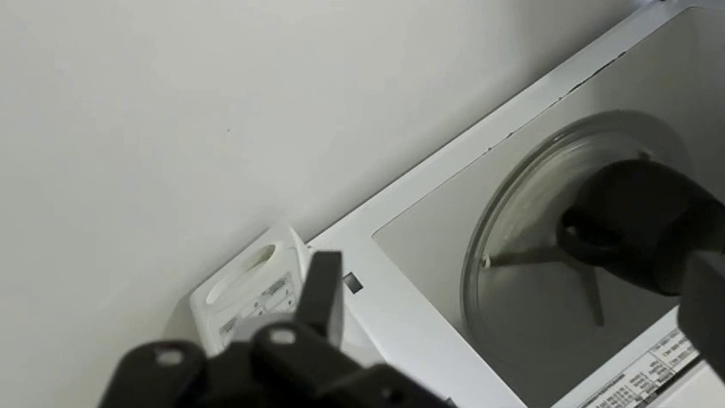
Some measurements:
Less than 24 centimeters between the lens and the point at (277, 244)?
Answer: nope
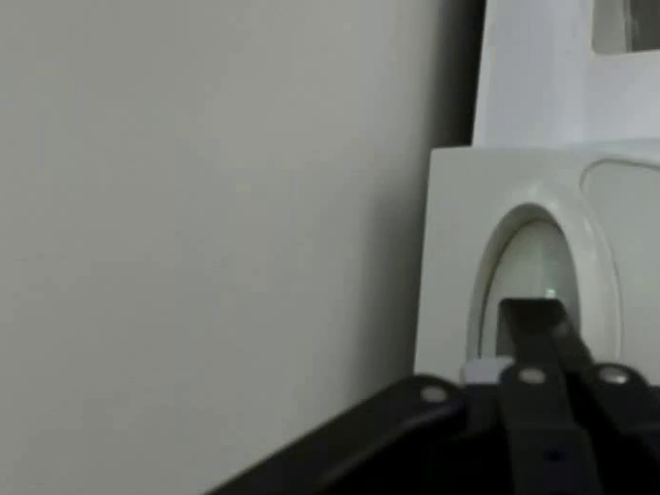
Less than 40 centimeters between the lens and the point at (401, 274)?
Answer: yep
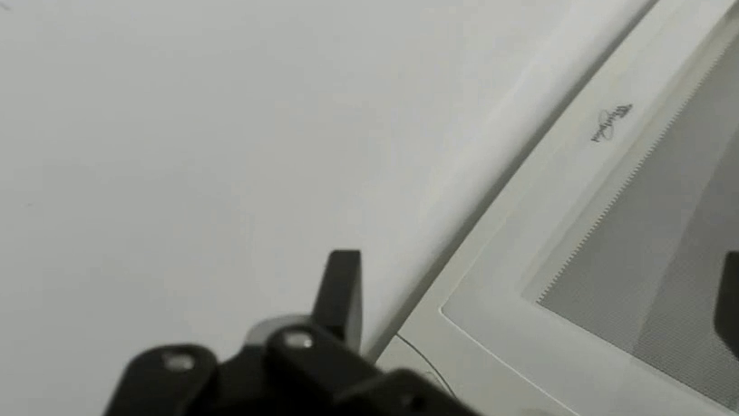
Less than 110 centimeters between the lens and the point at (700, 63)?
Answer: yep
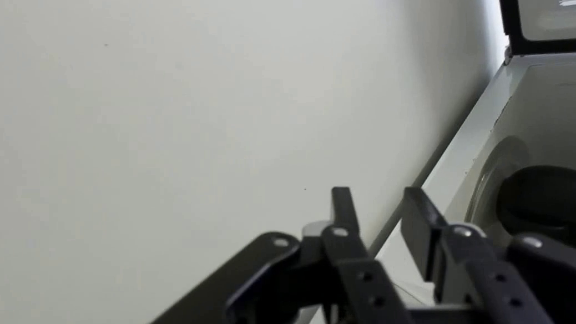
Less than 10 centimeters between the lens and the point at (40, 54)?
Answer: nope
